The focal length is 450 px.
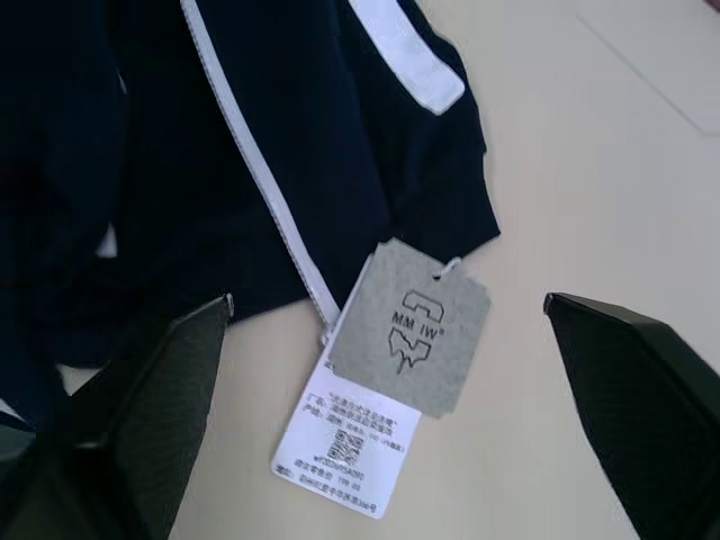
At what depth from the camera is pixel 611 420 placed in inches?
3.02

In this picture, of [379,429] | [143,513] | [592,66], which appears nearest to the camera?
[143,513]

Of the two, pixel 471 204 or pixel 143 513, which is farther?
pixel 471 204

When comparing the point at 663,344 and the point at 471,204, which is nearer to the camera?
the point at 663,344

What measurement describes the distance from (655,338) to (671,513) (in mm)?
25

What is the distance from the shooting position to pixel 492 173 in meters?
0.257

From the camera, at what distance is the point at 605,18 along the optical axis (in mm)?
336

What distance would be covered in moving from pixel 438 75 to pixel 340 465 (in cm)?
21.2

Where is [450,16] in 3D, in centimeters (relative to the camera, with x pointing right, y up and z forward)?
(6.7, 17.5, 30.5)

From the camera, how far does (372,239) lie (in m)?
0.208

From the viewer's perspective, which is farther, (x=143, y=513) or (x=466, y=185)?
(x=466, y=185)

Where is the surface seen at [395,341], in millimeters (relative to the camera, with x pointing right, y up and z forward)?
(19, -32, 199)

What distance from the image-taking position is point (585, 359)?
0.086 m

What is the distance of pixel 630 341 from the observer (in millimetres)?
71

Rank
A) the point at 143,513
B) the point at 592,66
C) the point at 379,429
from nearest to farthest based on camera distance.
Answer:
1. the point at 143,513
2. the point at 379,429
3. the point at 592,66

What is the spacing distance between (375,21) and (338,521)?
258 mm

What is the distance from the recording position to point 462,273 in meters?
0.222

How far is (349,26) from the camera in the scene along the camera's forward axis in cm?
24.9

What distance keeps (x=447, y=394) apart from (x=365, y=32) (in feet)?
0.662

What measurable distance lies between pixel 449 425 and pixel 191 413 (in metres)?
0.139

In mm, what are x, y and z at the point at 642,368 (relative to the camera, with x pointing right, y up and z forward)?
(45, -15, 68)

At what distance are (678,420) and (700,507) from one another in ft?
0.039

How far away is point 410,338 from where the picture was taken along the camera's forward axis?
20.2 cm
